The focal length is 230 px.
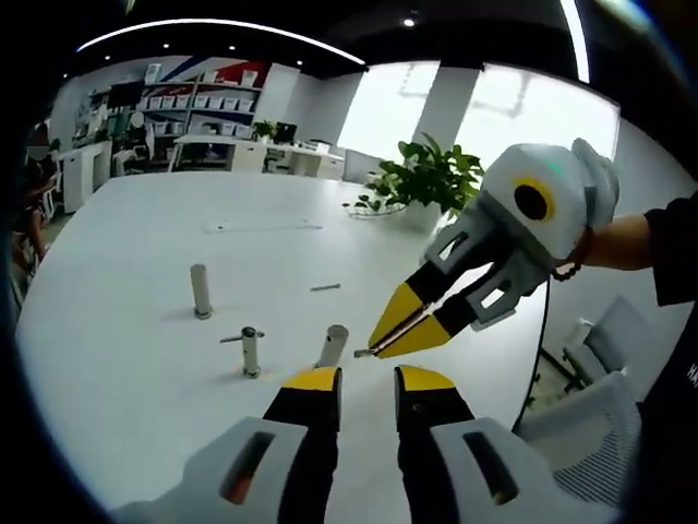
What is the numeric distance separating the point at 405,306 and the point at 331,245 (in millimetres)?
378

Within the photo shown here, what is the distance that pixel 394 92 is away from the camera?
299.6 centimetres

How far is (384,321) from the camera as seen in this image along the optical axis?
0.15m

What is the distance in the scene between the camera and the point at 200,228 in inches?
15.23

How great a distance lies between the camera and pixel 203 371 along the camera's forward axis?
0.17 meters

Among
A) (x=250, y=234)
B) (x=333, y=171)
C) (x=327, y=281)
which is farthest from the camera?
(x=333, y=171)

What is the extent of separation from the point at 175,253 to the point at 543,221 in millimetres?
460

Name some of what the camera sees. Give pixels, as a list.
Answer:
- held cotter pin (364,353)

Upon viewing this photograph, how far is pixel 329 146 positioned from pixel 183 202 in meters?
3.88

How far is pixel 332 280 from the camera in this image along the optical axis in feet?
1.28

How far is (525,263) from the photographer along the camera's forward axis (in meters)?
0.13

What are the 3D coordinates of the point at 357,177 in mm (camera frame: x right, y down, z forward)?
(-42, -676, 1690)

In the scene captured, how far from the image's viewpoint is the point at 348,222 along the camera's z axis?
678 mm

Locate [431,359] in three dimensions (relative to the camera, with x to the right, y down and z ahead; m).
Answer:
(0.096, 0.131, 0.295)

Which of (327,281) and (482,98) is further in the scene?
(482,98)

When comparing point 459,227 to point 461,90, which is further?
point 461,90

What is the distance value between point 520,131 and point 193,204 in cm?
273.8

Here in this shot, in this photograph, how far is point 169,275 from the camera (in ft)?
0.83
